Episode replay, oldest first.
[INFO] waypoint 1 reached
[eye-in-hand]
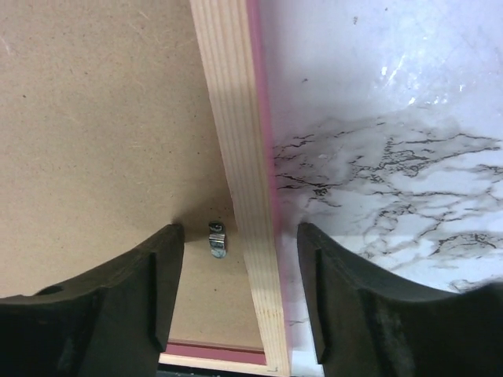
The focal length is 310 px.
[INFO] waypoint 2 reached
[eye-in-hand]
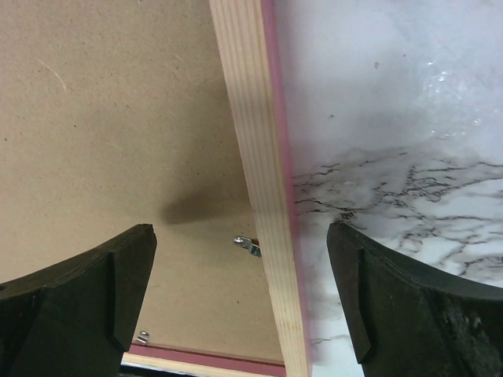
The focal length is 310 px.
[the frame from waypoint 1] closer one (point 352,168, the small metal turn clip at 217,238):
point 352,168
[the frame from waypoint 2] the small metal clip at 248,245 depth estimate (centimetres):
16
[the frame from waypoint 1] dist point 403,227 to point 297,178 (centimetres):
5
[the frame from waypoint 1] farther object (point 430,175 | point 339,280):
point 430,175
